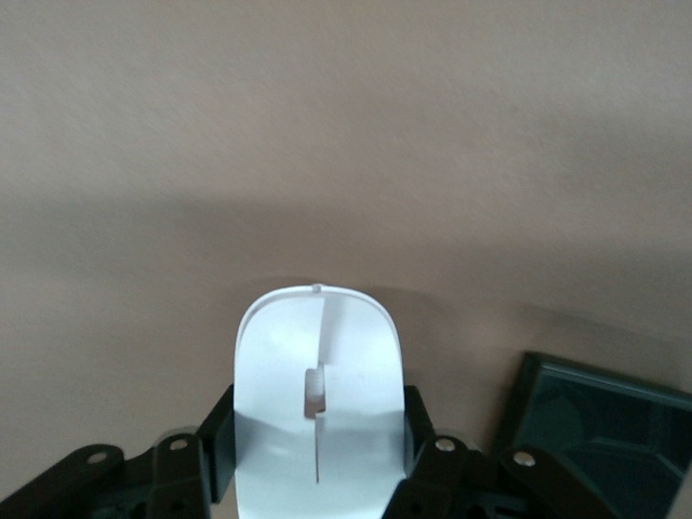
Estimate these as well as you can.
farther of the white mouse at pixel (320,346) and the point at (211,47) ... the point at (211,47)
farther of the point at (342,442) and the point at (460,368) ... the point at (460,368)
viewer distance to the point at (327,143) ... 159 mm
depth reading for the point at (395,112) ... 157 mm
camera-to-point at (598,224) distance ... 162 mm
